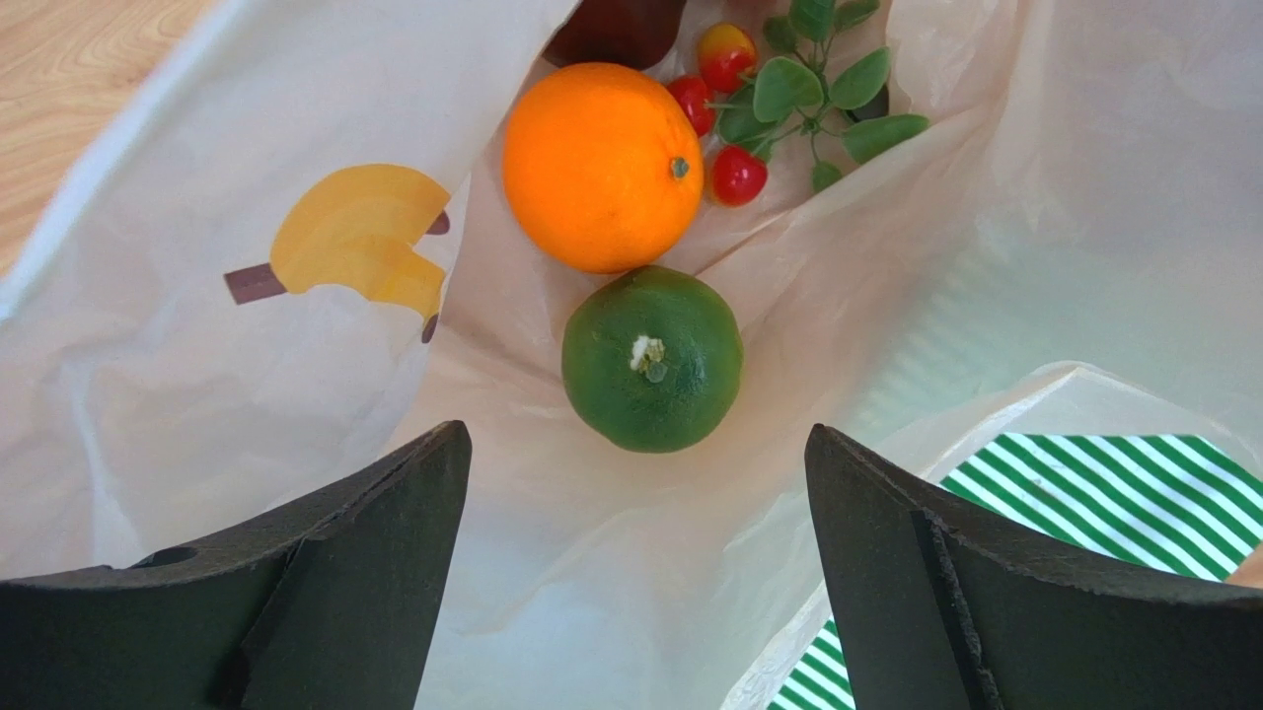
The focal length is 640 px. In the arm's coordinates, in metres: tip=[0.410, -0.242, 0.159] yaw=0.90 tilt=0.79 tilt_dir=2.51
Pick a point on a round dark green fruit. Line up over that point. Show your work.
Round dark green fruit: at (652, 358)
Where the gripper would land: (649, 391)
Gap right in the image ≈ 0.001 m
Gap up in the image ≈ 0.012 m
Image right, in the arm's axes = (cos(yaw), sin(yaw)) = (cos(0.90), sin(0.90)) = (0.622, 0.783)
Image up, in the arm's axes = (-sin(yaw), cos(yaw)) = (-0.783, 0.622)
Move = gap right × image right + gap up × image up = 0.001 × (0.622, 0.783) + 0.012 × (-0.783, 0.622) = (-0.009, 0.008) m
Target = tip + move = (0.410, -0.242) + (-0.009, 0.008) = (0.401, -0.234) m
Distance to move = √((-0.009)² + 0.008²) = 0.012 m
Lined up before the move (within 0.02 m)? 0.012 < 0.02, so yes
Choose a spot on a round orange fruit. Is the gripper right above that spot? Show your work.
Round orange fruit: at (601, 166)
Where the gripper would land: (649, 391)
Gap right in the image ≈ -0.016 m
Gap up in the image ≈ 0.078 m
Image right, in the arm's axes = (cos(yaw), sin(yaw)) = (cos(0.90), sin(0.90)) = (0.622, 0.783)
Image up, in the arm's axes = (-sin(yaw), cos(yaw)) = (-0.783, 0.622)
Move = gap right × image right + gap up × image up = -0.016 × (0.622, 0.783) + 0.078 × (-0.783, 0.622) = (-0.071, 0.036) m
Target = tip + move = (0.410, -0.242) + (-0.071, 0.036) = (0.339, -0.206) m
Distance to move = √((-0.071)² + 0.036²) = 0.080 m
Lined up (within 0.02 m)? 0.080 ≥ 0.02, so no
